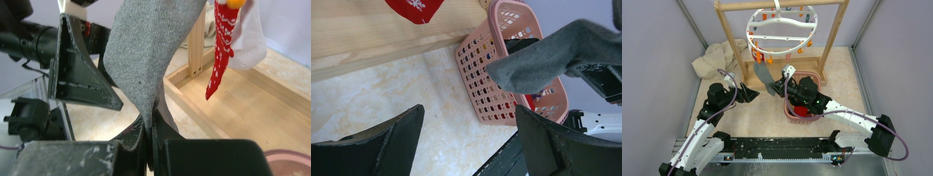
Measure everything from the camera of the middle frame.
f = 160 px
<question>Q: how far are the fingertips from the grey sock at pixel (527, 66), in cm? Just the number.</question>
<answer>7.7</answer>
